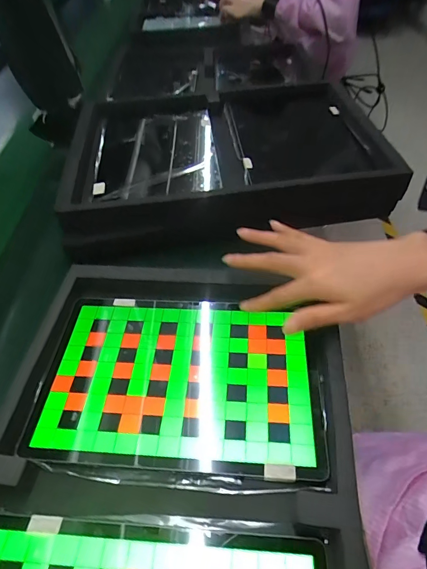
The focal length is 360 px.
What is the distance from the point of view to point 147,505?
277 millimetres

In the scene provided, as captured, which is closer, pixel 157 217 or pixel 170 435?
pixel 170 435

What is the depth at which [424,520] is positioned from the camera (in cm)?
33.4

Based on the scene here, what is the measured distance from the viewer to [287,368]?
13.19 inches

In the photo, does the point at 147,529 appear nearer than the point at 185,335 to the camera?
Yes

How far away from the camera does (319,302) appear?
0.322 m

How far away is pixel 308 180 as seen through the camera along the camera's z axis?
0.431 m

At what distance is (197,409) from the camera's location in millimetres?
316

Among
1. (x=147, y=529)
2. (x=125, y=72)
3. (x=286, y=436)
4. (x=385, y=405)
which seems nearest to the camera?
(x=147, y=529)

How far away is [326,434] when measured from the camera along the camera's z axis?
0.298m

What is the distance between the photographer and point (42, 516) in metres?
0.270

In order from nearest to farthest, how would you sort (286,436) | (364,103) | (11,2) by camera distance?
(286,436), (11,2), (364,103)

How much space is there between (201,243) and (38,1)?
1.273 ft

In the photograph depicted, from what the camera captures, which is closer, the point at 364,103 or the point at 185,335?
the point at 185,335

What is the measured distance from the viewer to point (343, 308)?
309 mm

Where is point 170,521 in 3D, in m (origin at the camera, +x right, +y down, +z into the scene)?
(-0.032, 0.175, 0.268)

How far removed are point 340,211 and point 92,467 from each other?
1.301ft

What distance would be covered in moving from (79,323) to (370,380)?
3.201ft

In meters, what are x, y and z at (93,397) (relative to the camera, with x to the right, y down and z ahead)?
(-0.108, 0.102, 0.328)

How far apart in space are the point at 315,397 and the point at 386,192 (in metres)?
0.277

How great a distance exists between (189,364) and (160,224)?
0.184 metres

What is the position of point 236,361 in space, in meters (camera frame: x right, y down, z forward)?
(0.022, 0.073, 0.345)

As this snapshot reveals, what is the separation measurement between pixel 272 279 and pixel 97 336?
18.6 centimetres
